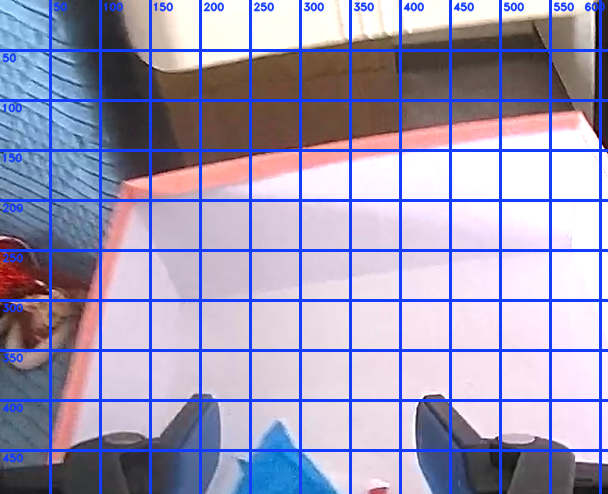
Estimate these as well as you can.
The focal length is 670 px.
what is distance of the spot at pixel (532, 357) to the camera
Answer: 41.5 cm.
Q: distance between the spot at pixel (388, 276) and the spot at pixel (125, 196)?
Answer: 19.5 cm.
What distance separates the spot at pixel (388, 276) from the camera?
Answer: 49.0 cm.
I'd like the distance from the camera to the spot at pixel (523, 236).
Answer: 46.3 cm.
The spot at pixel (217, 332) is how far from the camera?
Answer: 48.4 cm.
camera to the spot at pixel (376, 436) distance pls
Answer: 40.0 cm.
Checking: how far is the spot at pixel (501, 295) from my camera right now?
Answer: 45.6 cm.
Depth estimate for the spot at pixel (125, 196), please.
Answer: 42.8 cm.
